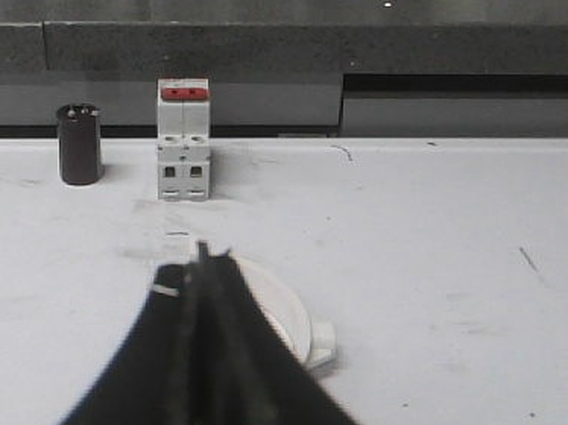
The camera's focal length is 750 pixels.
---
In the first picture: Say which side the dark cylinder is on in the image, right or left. left
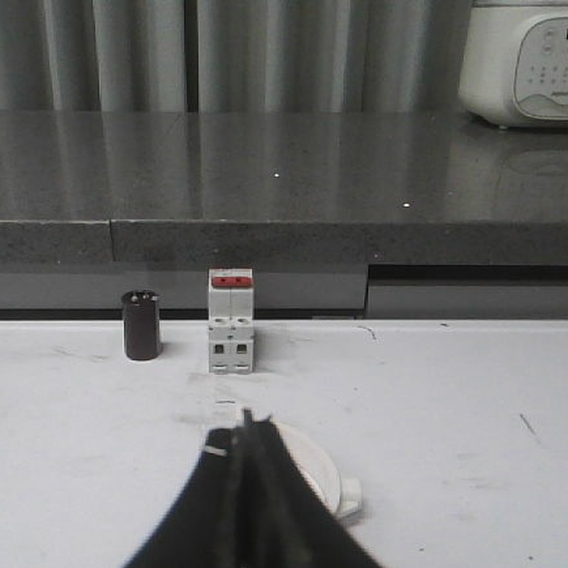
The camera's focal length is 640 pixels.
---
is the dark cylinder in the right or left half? left
